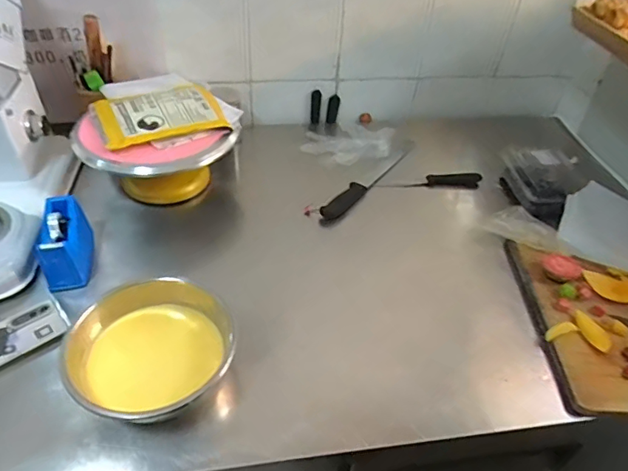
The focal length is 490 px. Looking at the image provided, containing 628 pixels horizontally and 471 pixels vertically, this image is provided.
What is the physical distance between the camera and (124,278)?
0.94 metres

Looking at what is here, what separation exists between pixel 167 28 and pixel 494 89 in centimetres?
77.3

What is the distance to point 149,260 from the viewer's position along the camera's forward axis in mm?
944

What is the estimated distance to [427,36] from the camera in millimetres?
1070

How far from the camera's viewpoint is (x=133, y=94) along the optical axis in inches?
37.55

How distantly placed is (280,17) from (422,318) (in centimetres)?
72.9

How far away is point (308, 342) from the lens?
74.4 cm

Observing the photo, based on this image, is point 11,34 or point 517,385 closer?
point 517,385

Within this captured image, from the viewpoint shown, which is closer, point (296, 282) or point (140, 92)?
point (296, 282)

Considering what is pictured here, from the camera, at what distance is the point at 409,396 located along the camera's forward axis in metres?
0.66

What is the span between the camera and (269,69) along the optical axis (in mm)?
1102

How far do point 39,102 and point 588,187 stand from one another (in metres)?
1.05

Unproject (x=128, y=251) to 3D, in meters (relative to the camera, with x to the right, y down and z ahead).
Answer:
(-0.358, 0.031, 0.937)

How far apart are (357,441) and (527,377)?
0.27 m

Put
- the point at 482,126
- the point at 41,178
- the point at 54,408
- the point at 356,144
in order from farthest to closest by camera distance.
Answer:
the point at 482,126
the point at 356,144
the point at 41,178
the point at 54,408

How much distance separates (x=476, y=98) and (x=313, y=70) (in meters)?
0.45

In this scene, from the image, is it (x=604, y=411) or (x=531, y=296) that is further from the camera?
(x=531, y=296)

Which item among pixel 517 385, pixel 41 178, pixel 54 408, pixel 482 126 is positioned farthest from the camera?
pixel 482 126

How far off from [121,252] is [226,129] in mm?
312

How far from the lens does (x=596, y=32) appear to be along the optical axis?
938 millimetres

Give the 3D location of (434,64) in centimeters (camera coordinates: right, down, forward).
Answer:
(28.3, -40.3, 114.0)

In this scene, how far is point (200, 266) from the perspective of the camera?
0.93 m

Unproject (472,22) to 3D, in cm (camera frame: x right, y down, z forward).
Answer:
(39.7, -53.4, 121.7)
